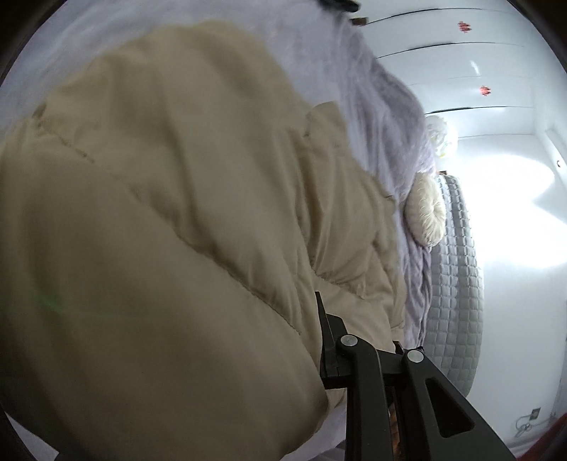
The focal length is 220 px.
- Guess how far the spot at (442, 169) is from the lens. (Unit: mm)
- 1742 millimetres
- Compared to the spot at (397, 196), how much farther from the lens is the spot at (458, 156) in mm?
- 825 millimetres
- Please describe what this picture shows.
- A wide-angle close-up shows a black gripper at a crumpled piece of fabric lying on a bed, with a cushion and a pale wall in the background.
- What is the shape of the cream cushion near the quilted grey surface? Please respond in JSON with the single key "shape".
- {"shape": "round"}
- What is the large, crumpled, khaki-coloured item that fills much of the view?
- A piece of khaki fabric
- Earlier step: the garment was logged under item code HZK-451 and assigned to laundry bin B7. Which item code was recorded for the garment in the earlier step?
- HZK-451
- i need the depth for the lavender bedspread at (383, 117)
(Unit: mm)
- 619 millimetres
